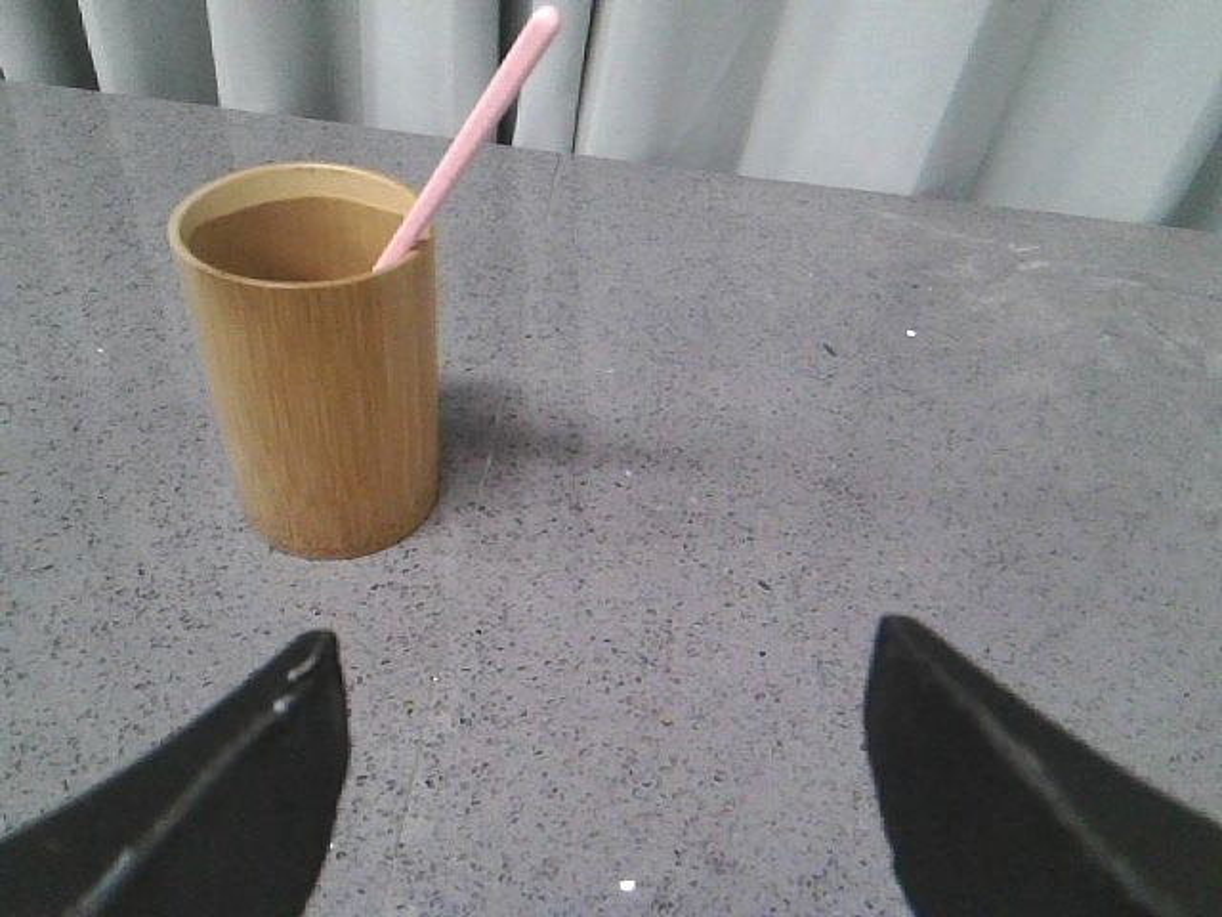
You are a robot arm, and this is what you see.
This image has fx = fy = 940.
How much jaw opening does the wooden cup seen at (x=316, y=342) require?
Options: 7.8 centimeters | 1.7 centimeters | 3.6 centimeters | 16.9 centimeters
7.8 centimeters
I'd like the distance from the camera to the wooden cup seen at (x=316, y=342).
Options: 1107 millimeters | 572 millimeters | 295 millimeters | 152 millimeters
295 millimeters
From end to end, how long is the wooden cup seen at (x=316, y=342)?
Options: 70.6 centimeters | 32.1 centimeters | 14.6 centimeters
14.6 centimeters
